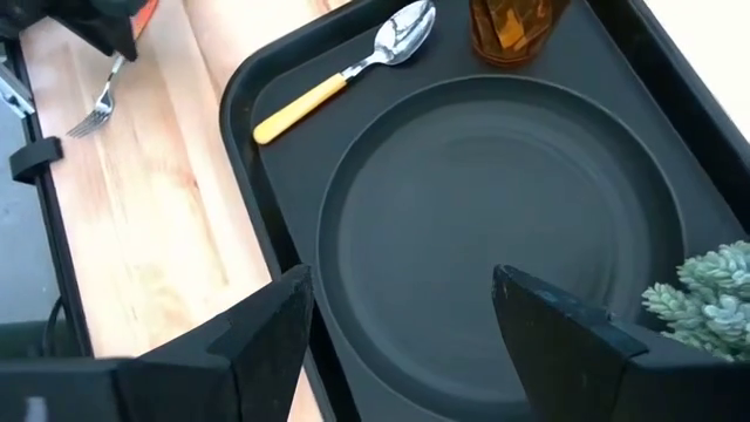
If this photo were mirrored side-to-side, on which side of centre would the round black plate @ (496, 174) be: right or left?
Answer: left
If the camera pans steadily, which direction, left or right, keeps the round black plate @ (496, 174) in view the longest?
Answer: right
